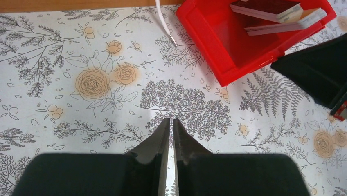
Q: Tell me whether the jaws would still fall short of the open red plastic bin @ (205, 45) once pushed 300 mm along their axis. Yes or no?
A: No
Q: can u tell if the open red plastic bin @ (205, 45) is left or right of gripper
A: Right
